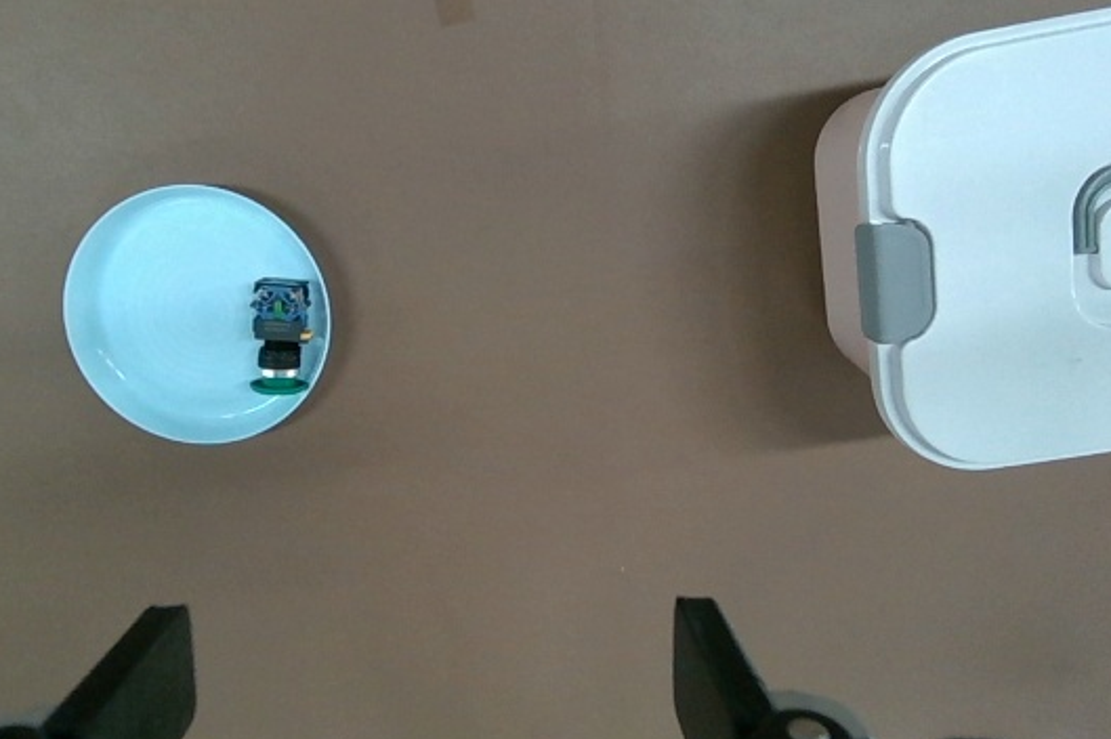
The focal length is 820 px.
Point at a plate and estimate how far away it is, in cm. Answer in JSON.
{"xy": [162, 271], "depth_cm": 57.3}
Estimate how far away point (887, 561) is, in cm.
62.9
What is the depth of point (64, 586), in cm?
62.6
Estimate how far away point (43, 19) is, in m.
0.540
